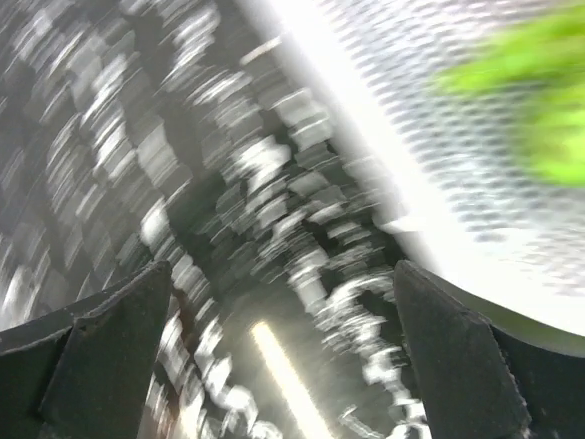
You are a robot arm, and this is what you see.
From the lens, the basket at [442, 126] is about 31.2 centimeters away.
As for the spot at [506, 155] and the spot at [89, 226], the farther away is the spot at [89, 226].
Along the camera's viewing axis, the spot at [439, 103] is 31.4 centimeters out.
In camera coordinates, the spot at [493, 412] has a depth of 8.1 centimeters.
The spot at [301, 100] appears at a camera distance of 34.6 centimeters.
